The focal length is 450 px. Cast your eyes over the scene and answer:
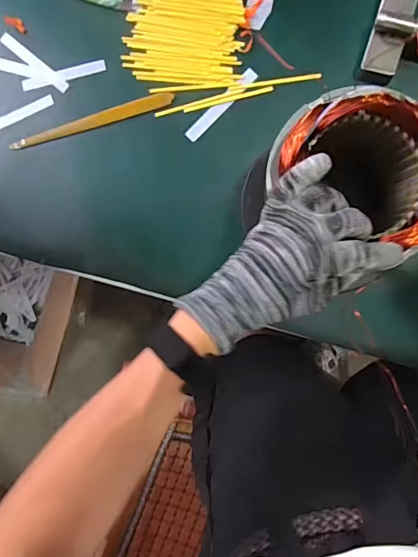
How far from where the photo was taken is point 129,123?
0.541 metres

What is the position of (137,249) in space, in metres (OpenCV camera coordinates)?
(-0.089, -0.037, 0.562)

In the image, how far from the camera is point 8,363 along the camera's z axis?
1037 mm

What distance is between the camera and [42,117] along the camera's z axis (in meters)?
0.561

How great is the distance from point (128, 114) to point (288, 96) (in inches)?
7.67

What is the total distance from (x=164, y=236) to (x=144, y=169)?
86 mm

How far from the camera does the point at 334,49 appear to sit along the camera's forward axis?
50.5 cm

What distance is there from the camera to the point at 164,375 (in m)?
0.320

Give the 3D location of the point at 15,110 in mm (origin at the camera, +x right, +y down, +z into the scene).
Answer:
(-245, -213, 564)

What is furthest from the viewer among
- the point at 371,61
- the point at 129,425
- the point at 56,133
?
the point at 56,133

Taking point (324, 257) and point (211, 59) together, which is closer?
point (324, 257)

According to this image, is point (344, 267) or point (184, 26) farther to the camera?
point (184, 26)

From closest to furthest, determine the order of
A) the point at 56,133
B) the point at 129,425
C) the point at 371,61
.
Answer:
the point at 129,425
the point at 371,61
the point at 56,133

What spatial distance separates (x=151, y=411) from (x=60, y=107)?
0.420 metres

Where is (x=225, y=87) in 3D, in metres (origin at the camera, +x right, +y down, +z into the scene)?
(0.020, -0.232, 0.532)

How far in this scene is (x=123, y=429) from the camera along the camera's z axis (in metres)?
0.303

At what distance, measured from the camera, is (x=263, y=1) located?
516 mm

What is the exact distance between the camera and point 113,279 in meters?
0.576

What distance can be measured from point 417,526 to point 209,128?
1.462 feet

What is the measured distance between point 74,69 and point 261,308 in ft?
1.355

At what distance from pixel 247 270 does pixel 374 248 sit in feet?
0.314

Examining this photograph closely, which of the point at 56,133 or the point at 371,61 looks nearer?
the point at 371,61

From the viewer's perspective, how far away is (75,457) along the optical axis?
29.7 cm
